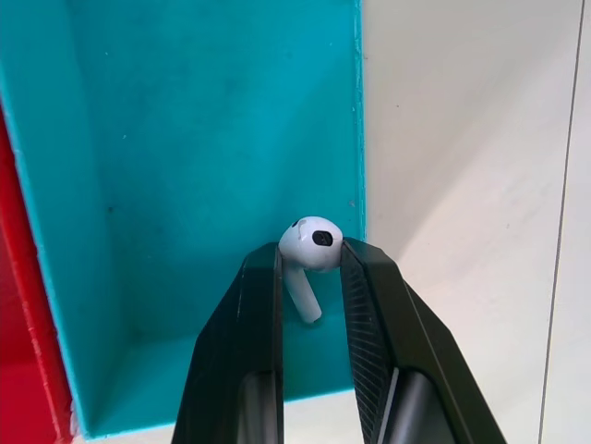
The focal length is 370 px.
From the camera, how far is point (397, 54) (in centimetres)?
11.5

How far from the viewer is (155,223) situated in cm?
10.9

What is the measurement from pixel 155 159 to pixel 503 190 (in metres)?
0.13

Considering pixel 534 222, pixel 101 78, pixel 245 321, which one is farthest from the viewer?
pixel 534 222

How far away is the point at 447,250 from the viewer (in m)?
0.14

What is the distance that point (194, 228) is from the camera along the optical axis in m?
0.11

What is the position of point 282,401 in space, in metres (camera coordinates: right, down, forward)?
(-0.002, 0.030, 0.062)

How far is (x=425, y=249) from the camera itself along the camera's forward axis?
0.461 feet

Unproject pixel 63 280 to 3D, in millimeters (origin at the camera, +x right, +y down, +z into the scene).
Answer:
(-50, 12, 79)

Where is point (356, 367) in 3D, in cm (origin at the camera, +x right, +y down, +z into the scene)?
(1.4, 3.0, 7.8)

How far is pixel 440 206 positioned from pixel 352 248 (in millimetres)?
70

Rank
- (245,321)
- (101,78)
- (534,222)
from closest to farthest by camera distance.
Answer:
1. (245,321)
2. (101,78)
3. (534,222)

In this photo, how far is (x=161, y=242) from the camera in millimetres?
111

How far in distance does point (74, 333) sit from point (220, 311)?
38 mm

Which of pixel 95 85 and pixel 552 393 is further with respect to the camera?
pixel 552 393

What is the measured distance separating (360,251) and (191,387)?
4.5 cm

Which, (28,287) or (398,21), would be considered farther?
(398,21)

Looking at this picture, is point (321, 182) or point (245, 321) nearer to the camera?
point (245, 321)

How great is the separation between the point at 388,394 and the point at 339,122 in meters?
0.08

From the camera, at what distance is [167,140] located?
0.10 m

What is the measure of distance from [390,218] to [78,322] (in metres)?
0.10

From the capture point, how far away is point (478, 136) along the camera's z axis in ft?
0.45

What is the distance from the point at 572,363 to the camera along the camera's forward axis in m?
0.18
